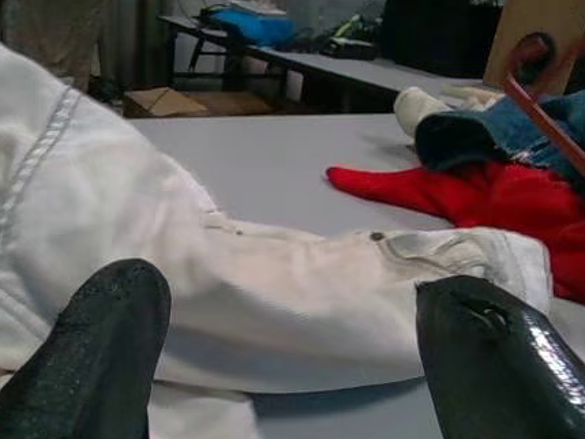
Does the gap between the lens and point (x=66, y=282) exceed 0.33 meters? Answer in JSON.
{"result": false}
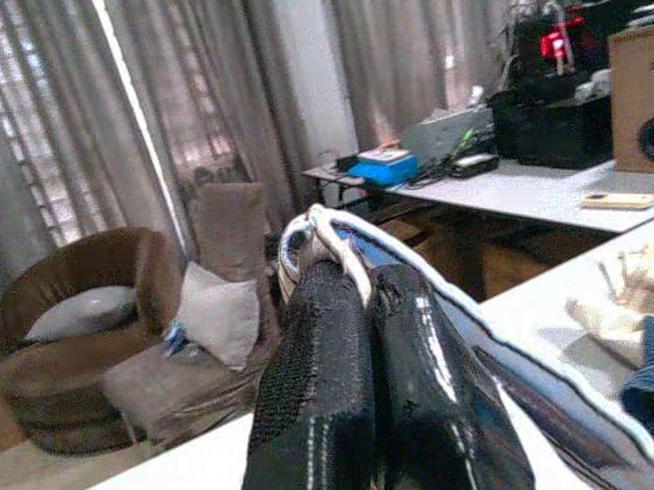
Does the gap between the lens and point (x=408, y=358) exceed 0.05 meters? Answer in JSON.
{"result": true}
